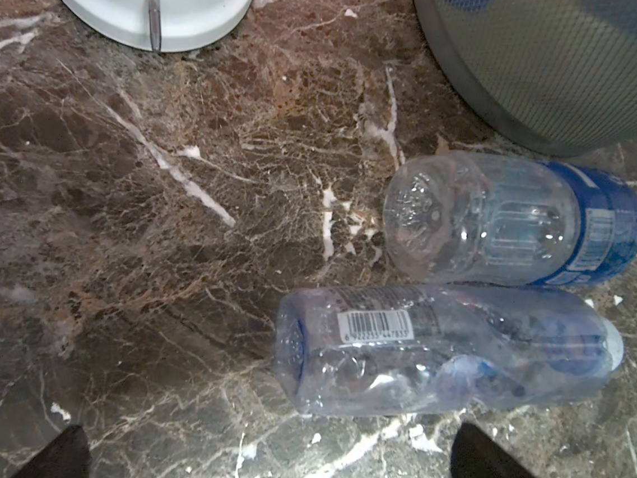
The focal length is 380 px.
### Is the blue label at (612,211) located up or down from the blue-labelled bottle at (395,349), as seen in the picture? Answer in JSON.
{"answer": "up"}

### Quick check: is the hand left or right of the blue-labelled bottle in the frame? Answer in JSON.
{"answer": "left"}

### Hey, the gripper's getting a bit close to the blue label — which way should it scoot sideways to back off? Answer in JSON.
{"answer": "left"}

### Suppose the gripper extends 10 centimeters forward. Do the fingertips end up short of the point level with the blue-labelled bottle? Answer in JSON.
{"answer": false}

